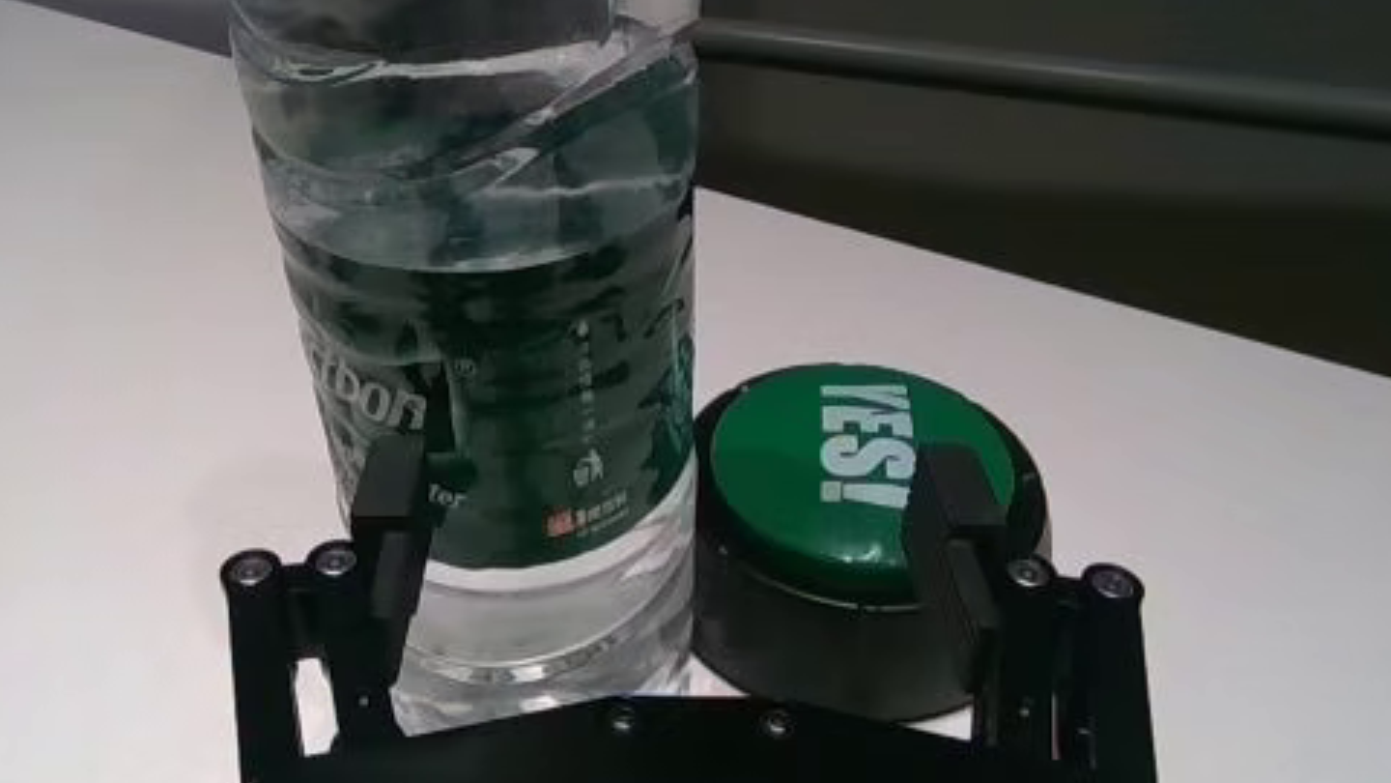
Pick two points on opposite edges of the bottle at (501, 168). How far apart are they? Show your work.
Real span ≈ 5.2 cm
Endpoints: (264, 180), (692, 159)
Apparent span = √((692 - 264)² + (180 - 159)²) = 429 px
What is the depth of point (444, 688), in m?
0.182
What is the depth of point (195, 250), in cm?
38.5
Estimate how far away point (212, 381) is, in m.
0.325
